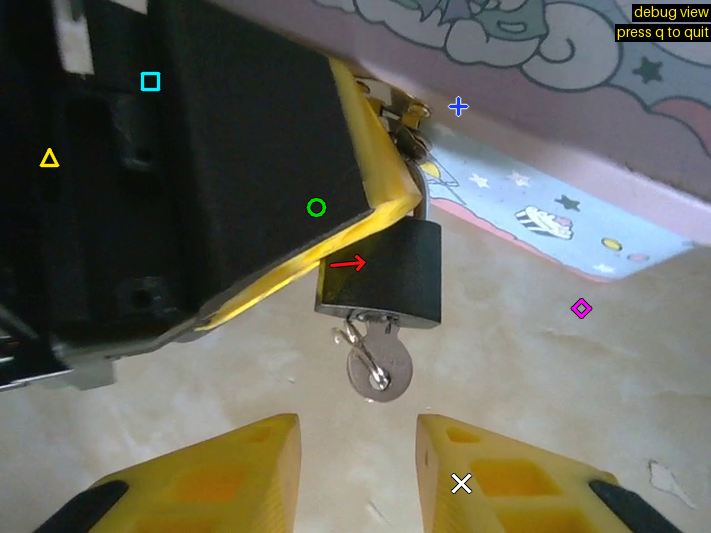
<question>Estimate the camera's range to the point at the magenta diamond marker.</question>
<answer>The z-distance from the camera to the point at the magenta diamond marker is 14.9 centimetres.</answer>
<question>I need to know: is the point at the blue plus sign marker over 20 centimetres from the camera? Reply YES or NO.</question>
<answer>NO</answer>
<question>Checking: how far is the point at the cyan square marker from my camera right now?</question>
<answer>The distance between the lens and the point at the cyan square marker is 7.1 centimetres.</answer>
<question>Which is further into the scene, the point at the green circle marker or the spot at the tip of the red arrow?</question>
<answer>Of the two, the point at the green circle marker and the spot at the tip of the red arrow, the farther is the spot at the tip of the red arrow.</answer>
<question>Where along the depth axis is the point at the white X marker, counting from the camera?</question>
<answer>The distance from the camera to the point at the white X marker is 6.4 centimetres.</answer>
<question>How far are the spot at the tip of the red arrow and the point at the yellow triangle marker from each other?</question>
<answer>A string stretched from the spot at the tip of the red arrow to the point at the yellow triangle marker would measure 6.5 centimetres.</answer>
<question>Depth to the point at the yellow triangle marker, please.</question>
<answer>The point at the yellow triangle marker appears at a camera distance of 6.1 centimetres.</answer>
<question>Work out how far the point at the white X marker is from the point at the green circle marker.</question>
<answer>From the point at the white X marker to the point at the green circle marker it is 4.9 centimetres.</answer>
